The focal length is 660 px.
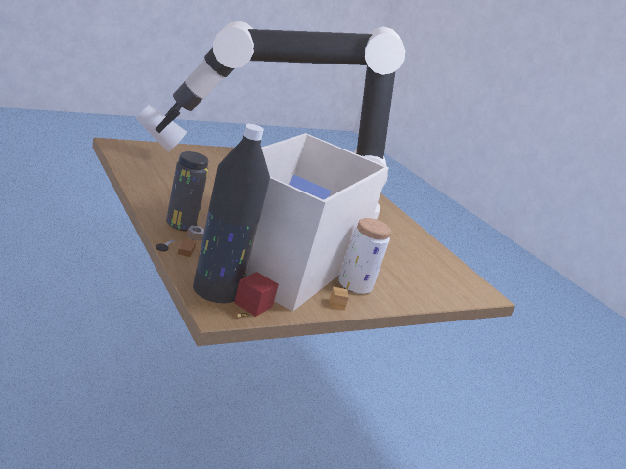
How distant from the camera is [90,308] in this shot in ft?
6.806

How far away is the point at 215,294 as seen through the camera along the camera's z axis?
3.749 ft

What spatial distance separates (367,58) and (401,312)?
1.874ft

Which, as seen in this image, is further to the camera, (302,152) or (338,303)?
(302,152)

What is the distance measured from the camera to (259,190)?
3.517 ft

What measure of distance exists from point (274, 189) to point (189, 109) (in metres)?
0.523

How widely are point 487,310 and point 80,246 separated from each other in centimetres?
155.7

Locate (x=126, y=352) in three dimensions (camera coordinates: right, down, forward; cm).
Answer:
(-54.6, 34.5, 193.4)

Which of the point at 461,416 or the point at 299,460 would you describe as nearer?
the point at 299,460

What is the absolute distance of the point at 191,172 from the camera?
1289 mm

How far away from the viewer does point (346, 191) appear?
1.174 m

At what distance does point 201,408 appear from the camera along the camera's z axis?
1.806 metres

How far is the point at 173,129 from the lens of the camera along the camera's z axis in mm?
1577

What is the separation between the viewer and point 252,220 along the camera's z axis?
1096mm

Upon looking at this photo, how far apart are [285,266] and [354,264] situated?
0.170 m

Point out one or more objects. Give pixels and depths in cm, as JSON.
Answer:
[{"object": "cup", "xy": [166, 134], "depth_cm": 157.1}, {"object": "jar", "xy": [187, 191], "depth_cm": 130.6}, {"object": "cube", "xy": [255, 293], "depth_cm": 113.0}, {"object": "bottle", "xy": [233, 219], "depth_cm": 108.0}]

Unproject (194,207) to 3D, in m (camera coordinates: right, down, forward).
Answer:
(-0.239, -0.054, 1.330)

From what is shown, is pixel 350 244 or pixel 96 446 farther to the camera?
pixel 96 446
